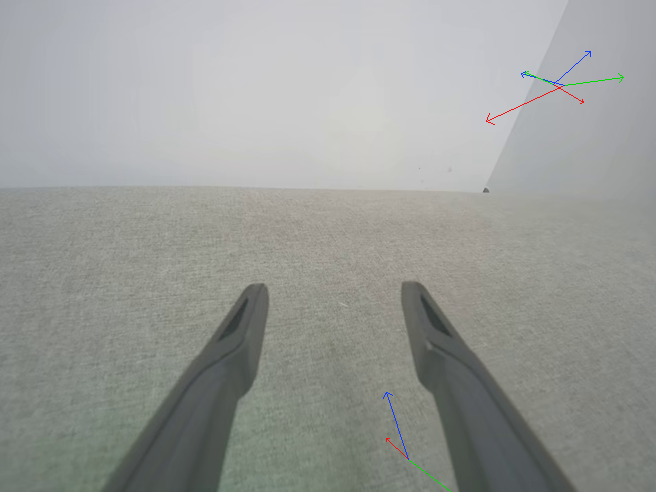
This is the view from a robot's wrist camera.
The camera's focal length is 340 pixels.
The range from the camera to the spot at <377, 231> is 10.5 inches.
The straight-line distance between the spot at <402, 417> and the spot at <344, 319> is 2.3 inches.
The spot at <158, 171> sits 19.7 inches from the camera.
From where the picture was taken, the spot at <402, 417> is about 5.4 inches away.
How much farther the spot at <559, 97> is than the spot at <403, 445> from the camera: 20.5 inches.
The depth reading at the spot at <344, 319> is 7.0 inches.
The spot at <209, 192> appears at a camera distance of 11.9 inches.
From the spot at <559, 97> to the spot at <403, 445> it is 30.6 inches.
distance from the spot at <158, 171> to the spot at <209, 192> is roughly 9.9 inches
